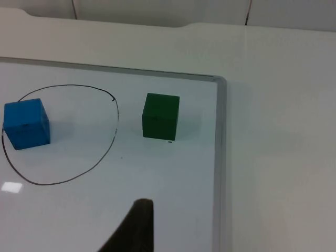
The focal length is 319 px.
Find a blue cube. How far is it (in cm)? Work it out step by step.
Position in the image: (26, 123)
Opposite edges: (21, 101), (30, 147)
Apparent span = √((30 − 21)² + (147 − 101)²) = 47 px
Actual span ≈ 6.6 cm
Distance from the camera = focal length × actual span / apparent span = 319 × 6.6 / 47 = 44.8 cm
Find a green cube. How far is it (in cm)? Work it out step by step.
Position in the image: (160, 116)
Opposite edges: (157, 138), (162, 94)
Apparent span = √((162 − 157)² + (138 − 94)²) = 44 px
Actual span ≈ 6.6 cm
Distance from the camera = focal length × actual span / apparent span = 319 × 6.6 / 44 = 47.9 cm
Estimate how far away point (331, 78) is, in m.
0.583
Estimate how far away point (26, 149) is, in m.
0.468
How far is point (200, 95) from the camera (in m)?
0.549
